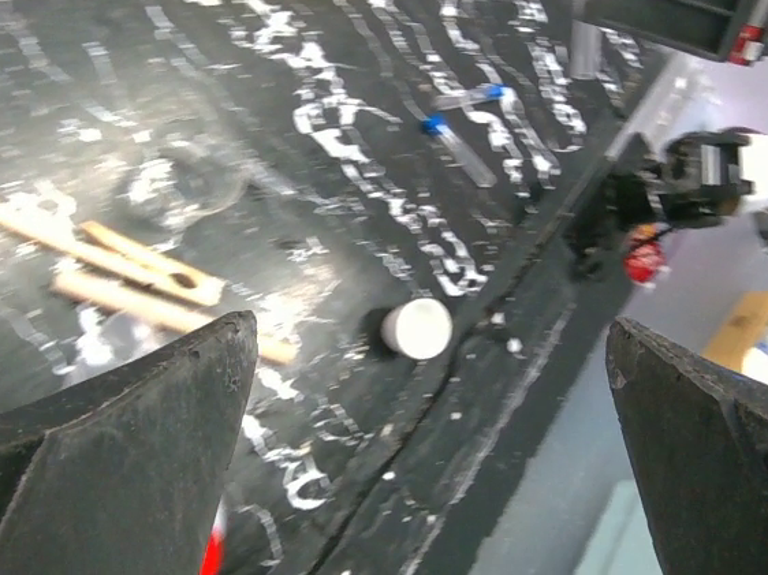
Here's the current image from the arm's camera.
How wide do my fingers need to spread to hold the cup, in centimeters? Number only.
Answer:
5.2
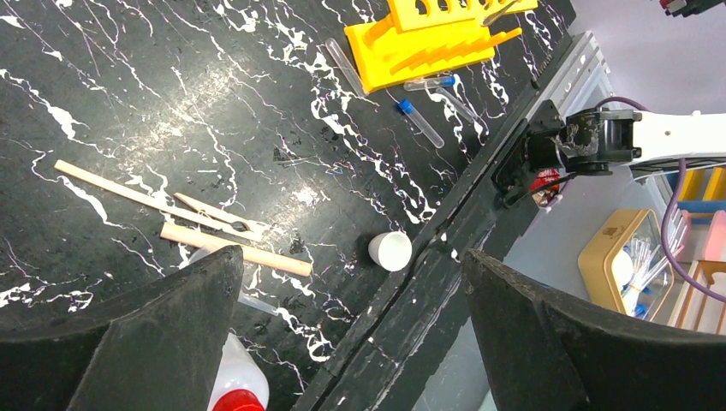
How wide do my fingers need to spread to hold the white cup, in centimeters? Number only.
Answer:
5.1
